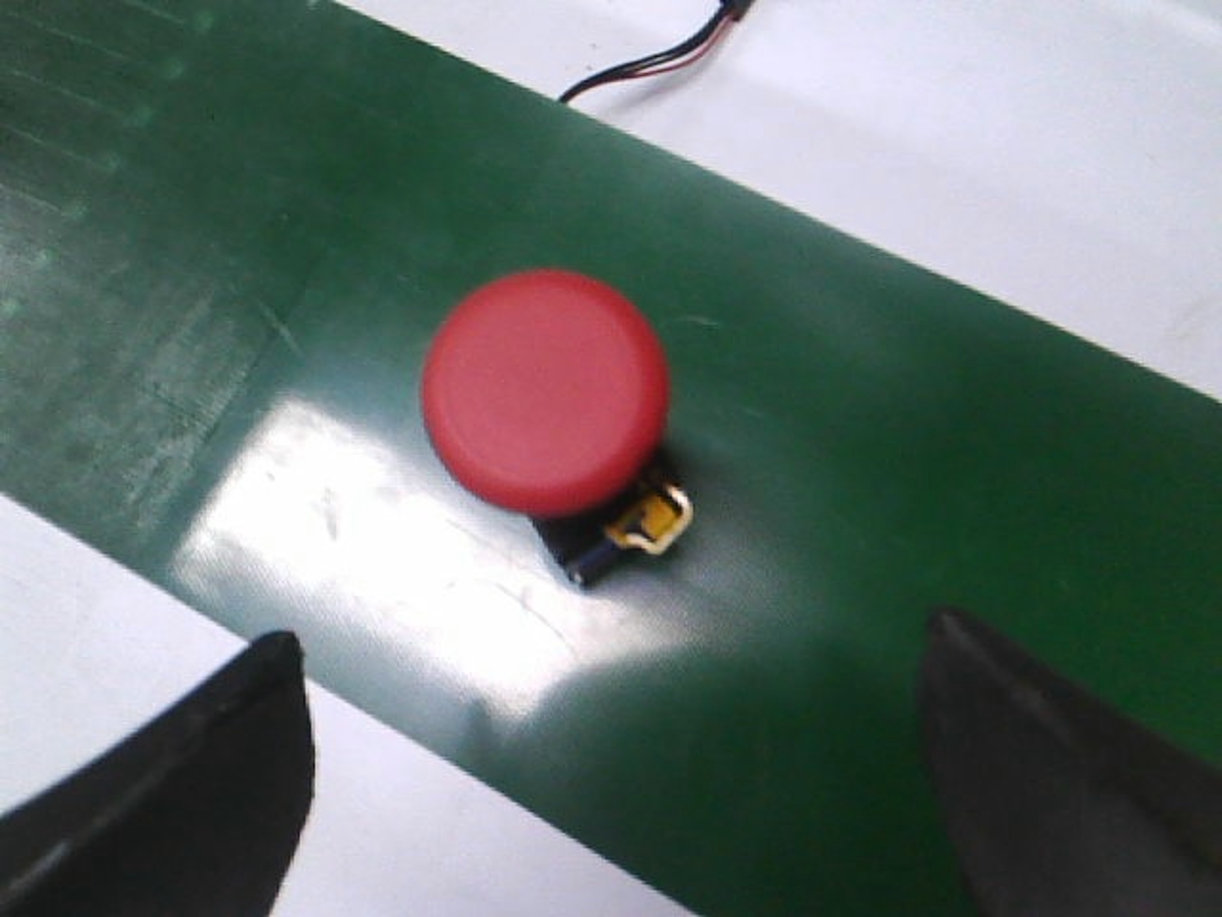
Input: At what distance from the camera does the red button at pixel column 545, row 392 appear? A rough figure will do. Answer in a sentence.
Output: From the viewpoint of this photo, the red button at pixel column 545, row 392 is 14 centimeters away.
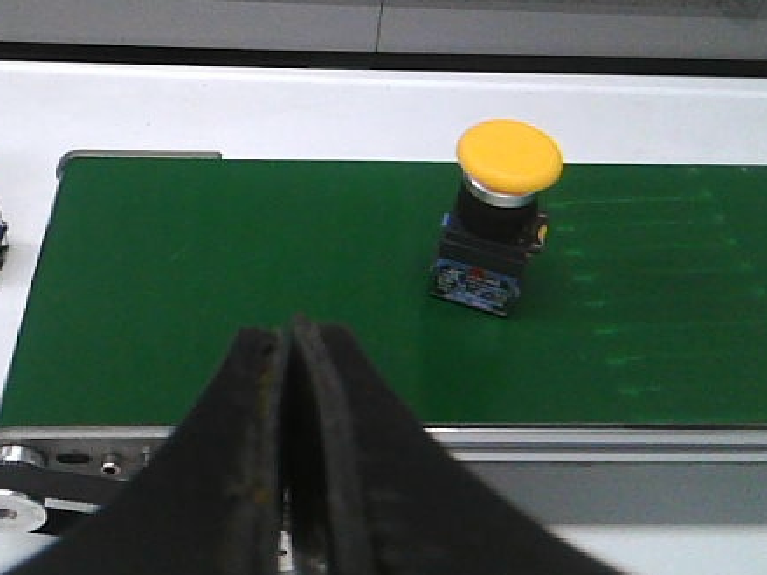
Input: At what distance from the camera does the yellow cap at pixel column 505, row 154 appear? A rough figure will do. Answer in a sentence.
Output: From the viewpoint of this photo, the yellow cap at pixel column 505, row 154 is 31 centimeters away.
